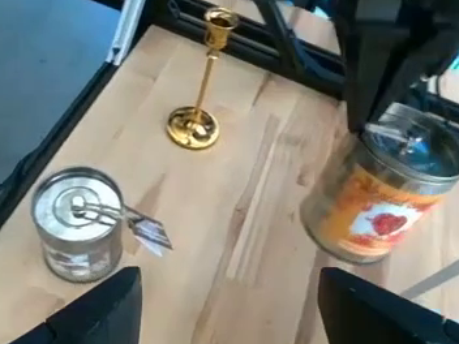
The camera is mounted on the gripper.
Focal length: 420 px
How far apart sideways are the gripper tips and the orange label near x=377, y=210, and in what direction? Answer in cm. Tell me briefly. Answer: 10.4 cm to the right.
Quick one: depth of the orange label near x=377, y=210? Answer in cm. Tell me briefly. Answer: It's roughly 27.0 cm from the lens.
